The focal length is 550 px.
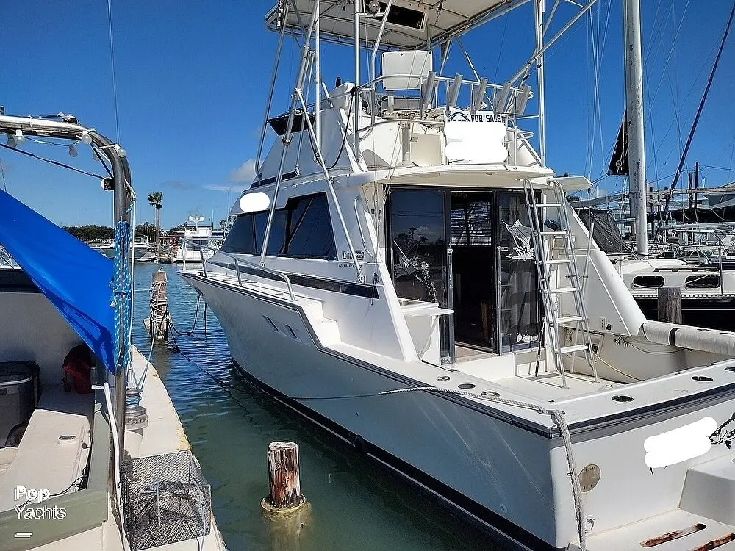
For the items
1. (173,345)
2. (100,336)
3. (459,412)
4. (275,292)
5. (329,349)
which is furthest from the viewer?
(173,345)

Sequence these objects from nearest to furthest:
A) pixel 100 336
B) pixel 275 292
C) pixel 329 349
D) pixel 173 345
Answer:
1. pixel 100 336
2. pixel 329 349
3. pixel 275 292
4. pixel 173 345

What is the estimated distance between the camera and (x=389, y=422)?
4859 mm

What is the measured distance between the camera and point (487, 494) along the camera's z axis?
3916 mm

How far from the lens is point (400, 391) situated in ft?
14.3

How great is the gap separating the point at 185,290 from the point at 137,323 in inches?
442

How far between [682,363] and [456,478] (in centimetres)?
277

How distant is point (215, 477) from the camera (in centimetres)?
547

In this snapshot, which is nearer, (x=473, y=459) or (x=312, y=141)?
(x=473, y=459)

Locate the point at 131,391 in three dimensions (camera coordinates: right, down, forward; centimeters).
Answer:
(-181, 89, 426)

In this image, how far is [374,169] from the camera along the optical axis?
6.11 meters

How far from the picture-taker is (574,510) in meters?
3.39

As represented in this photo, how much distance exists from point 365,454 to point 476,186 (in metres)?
2.99

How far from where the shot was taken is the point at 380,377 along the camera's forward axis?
4684 millimetres

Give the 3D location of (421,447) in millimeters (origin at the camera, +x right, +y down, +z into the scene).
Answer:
(439, 1402, 4508)

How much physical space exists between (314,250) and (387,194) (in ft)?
4.55

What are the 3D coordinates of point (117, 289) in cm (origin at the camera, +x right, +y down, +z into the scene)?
(-137, 7, 302)

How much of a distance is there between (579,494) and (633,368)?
2.88 m

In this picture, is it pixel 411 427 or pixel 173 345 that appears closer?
pixel 411 427

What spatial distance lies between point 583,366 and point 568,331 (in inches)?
16.6

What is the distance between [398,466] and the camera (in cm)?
488

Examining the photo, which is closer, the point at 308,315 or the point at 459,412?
the point at 459,412

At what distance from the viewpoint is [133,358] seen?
6.39 m
